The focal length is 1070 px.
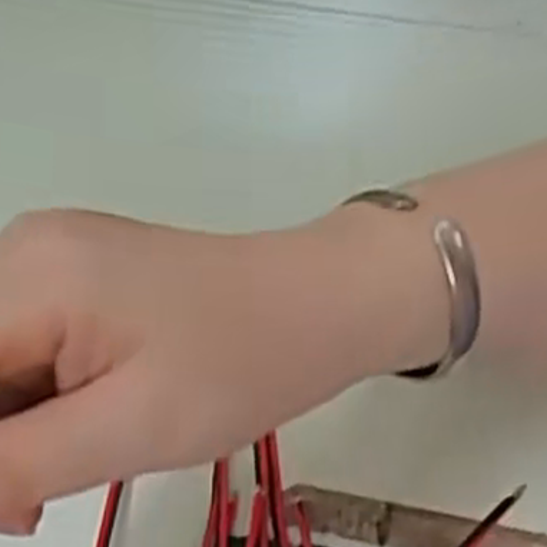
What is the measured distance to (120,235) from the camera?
9.88 inches

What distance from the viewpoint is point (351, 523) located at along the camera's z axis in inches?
13.61

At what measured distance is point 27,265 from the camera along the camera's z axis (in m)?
0.23

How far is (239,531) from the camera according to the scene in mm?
349

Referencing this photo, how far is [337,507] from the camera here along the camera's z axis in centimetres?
34.9

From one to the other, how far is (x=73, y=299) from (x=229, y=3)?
300 mm

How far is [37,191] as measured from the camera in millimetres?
570

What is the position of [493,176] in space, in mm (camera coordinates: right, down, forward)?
(69, -30, 335)

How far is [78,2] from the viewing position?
51.9 centimetres

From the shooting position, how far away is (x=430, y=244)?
0.953 feet

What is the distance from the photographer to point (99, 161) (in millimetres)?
539

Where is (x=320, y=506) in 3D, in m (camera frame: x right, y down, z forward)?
(0.015, 0.075, 0.349)

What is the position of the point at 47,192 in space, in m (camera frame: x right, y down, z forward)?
(-0.121, -0.043, 0.569)

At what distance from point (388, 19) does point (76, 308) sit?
0.30 m
